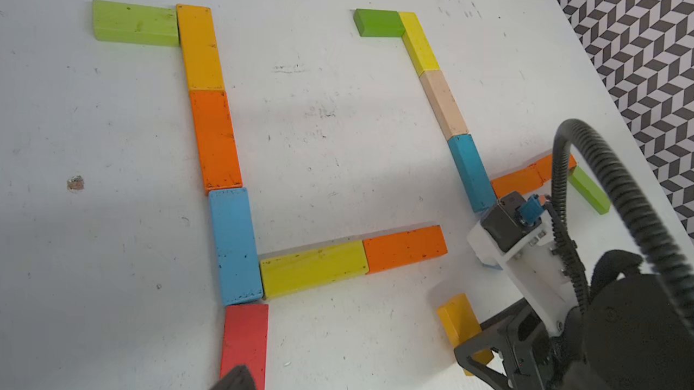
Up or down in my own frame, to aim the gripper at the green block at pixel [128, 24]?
Up.

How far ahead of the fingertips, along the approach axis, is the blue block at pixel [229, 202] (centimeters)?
18.8 centimeters.

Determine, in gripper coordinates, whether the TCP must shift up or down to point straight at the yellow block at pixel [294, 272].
Down.

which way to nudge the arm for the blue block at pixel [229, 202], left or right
Left.

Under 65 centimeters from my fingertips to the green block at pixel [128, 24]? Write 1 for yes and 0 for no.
1

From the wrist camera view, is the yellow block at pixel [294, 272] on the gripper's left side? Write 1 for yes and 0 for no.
1

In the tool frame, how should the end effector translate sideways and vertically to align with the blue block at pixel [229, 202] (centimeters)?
Left by 13.0 centimeters, down by 7.1 centimeters.

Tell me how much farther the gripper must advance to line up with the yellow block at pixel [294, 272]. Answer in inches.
6.6 inches.

